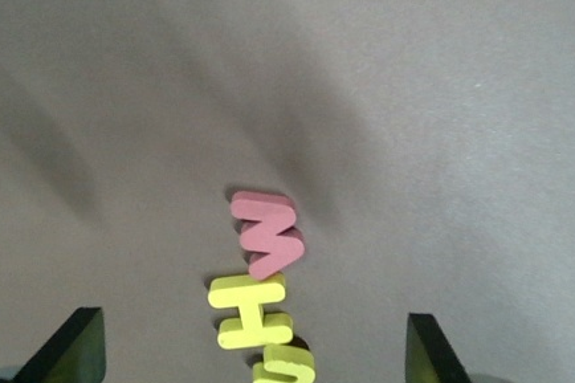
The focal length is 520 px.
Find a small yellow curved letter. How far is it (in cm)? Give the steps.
Position in the image: (285, 366)
Opposite edges: (253, 365), (316, 374)
Span in pixels = √((316 − 253)² + (374 − 365)²) = 64 px
Real span ≈ 2.7 cm
Distance = focal length × real span / span in pixels = 520 × 2.7 / 64 = 21.9 cm
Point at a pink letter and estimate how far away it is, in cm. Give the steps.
Position in the image: (268, 235)
Opposite edges: (257, 192), (280, 270)
Span in pixels = √((280 − 257)² + (270 − 192)²) = 81 px
Real span ≈ 3.2 cm
Distance = focal length × real span / span in pixels = 520 × 3.2 / 81 = 20.5 cm
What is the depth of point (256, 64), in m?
0.18
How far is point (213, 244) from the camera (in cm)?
20.6
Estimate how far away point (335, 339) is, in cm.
21.7
